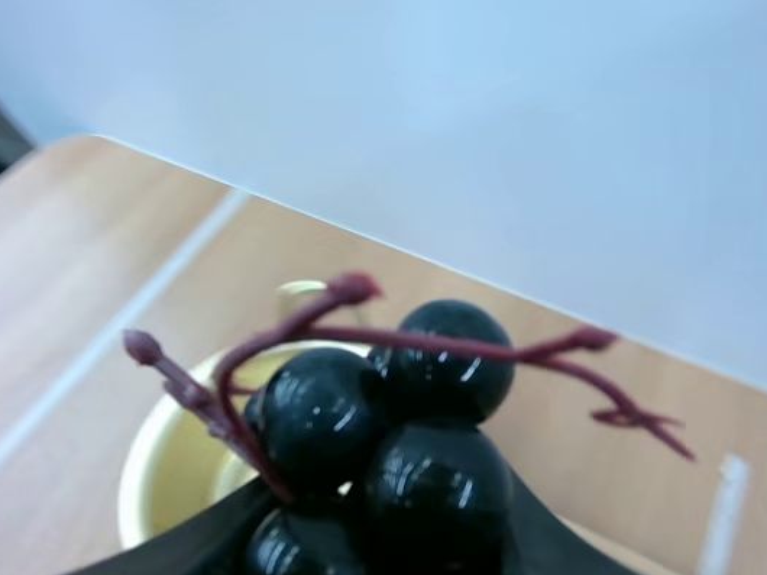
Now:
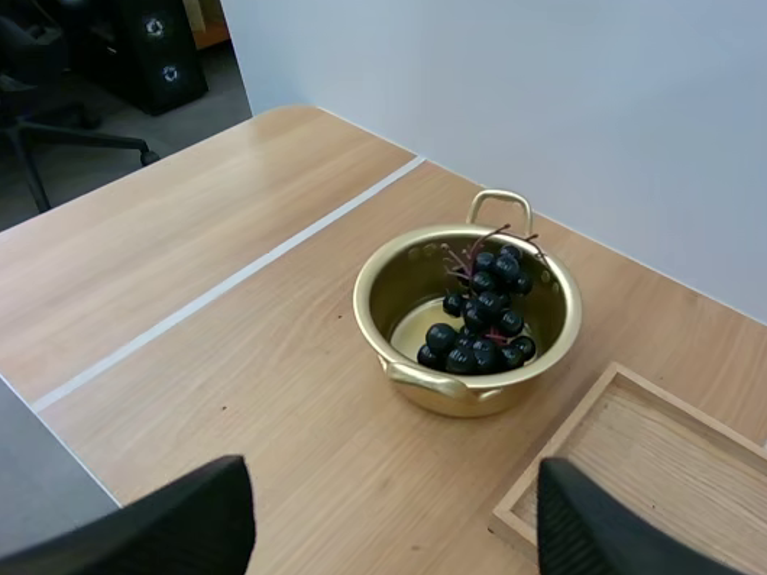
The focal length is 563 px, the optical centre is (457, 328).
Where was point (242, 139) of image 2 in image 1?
[1, 209]
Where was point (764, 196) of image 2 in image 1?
[665, 231]
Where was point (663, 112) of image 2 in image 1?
[509, 133]
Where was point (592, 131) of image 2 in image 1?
[427, 157]
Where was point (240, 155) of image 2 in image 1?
[0, 236]
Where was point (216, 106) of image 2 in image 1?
hidden
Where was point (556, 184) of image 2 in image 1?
[405, 217]
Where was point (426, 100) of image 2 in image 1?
[216, 125]
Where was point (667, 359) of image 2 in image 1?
[574, 447]
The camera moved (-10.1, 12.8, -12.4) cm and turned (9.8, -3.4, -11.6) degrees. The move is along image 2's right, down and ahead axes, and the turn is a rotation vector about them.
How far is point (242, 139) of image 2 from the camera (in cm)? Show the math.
In image 1: (1, 209)
Lens distortion: small
With the camera's turn undone = (1, 209) rotated by (-9.8, 3.4, 11.6) degrees = (88, 231)
Parallax in x = 88 - 242 = -154 px
Pixels from centre = 88 - 457 = -369 px
Depth = (focal length · move right - pixels from centre · move ahead) / parallax = (563 · (-10.1) - (-369) · (-12.4)) / (-154) = (-5686.3 - 4575.6) / (-154) = -10261.9 / (-154) = 66.6 cm
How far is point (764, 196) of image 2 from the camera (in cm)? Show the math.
In image 1: (665, 231)
Lens distortion: small
With the camera's turn undone = (665, 231) rotated by (-9.8, 3.4, 11.6) degrees = (708, 374)
Parallax in y = 374 - 196 = 178 px
Pixels from centre = 374 - 328 = 46 px
Depth = (focal length · move down - pixels from centre · move ahead) / parallax = (563 · 12.8 - 46 · (-12.4)) / 178 = (7206.4 - (-570.4)) / 178 = 7776.8 / 178 = 43.7 cm
